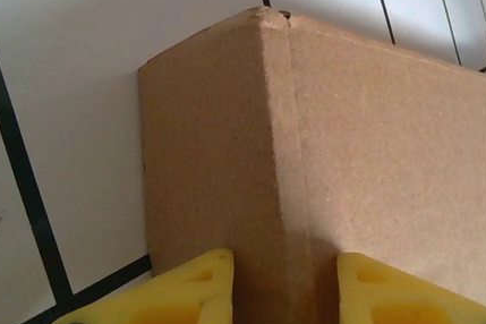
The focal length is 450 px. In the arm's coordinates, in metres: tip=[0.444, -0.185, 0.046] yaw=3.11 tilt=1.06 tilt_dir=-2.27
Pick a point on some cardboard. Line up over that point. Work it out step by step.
Cardboard: pixel (305, 141)
Going straight down, the gripper lands at: (278, 277)
Offset right in the picture ≈ -0.005 m (as if seen from straight overhead; perspective puts the point's pixel right of the landing spot)
Offset up in the picture ≈ 0.027 m
Picture right, in the arm's axes = (cos(yaw), sin(yaw)) = (cos(3.11), sin(3.11)) = (-1.000, 0.032)
Picture up, in the arm's axes = (-sin(yaw), cos(yaw)) = (-0.032, -1.000)
Move = offset right × picture right + offset up × picture up = -0.005 × (-1.000, 0.032) + 0.027 × (-0.032, -1.000) = (0.004, -0.027) m
New position = tip + move = (0.444, -0.185) + (0.004, -0.027) = (0.448, -0.212) m
Distance to move = √(0.004² + (-0.027)²) = 0.027 m
Lined up already (within 0.02 m)? 0.027 ≥ 0.02, so no
